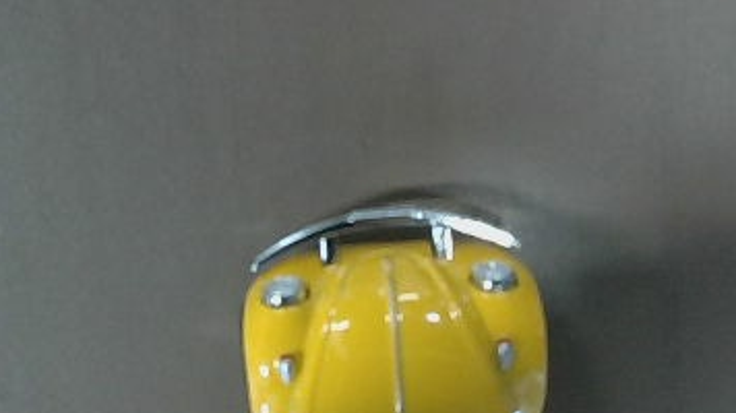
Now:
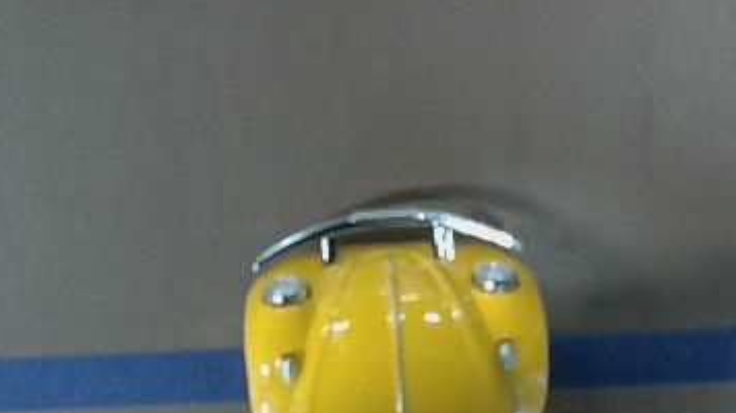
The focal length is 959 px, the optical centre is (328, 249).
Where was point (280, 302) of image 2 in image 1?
moved
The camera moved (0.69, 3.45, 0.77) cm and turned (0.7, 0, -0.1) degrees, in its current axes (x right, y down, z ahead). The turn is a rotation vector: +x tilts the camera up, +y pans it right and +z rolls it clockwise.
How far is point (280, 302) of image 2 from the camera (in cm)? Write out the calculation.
Match in image 1: it moved, so can't triangulate
Depth ~ 14.7 cm
